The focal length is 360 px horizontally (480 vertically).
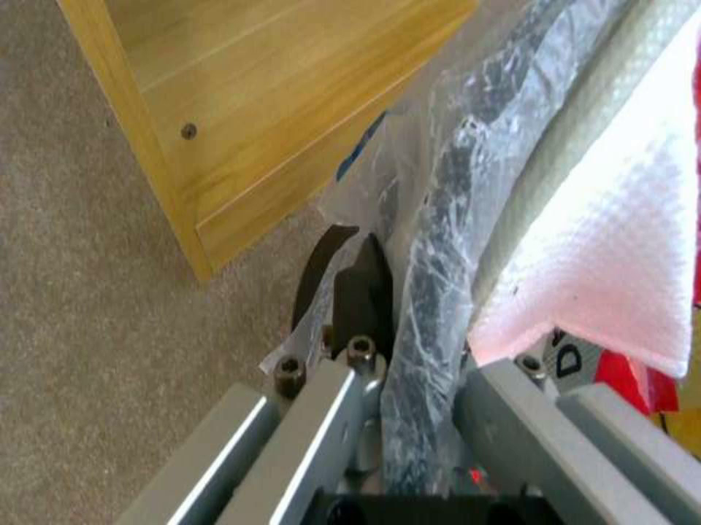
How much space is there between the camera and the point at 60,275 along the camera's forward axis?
0.364 meters

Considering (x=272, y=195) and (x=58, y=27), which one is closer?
(x=272, y=195)

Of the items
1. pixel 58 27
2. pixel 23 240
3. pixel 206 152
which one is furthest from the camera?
pixel 58 27

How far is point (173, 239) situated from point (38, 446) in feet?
0.607

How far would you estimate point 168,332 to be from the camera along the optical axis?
36.9cm

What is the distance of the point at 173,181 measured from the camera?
250 millimetres

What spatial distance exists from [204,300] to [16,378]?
0.175 meters

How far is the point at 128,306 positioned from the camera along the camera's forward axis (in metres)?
0.368

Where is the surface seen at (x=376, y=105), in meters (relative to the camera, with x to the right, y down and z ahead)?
(0.029, -0.131, 0.391)

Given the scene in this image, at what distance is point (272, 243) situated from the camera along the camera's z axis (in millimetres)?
412

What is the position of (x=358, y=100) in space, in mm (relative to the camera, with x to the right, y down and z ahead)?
(10, -130, 376)

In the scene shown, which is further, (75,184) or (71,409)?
(75,184)

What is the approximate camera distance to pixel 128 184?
0.400 metres

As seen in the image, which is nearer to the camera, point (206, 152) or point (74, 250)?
point (206, 152)

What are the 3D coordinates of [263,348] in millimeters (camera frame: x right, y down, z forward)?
(-92, 67, 383)

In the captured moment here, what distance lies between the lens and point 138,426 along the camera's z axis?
342 millimetres

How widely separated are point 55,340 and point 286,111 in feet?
0.931

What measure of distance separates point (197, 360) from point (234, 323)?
45mm

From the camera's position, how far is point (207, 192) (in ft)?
1.036

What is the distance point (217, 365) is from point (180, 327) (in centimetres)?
4.9

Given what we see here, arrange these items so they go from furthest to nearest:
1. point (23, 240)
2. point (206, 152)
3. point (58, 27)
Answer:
point (58, 27) → point (23, 240) → point (206, 152)

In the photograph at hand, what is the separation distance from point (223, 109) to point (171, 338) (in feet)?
0.600

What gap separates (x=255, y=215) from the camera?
36.3 centimetres
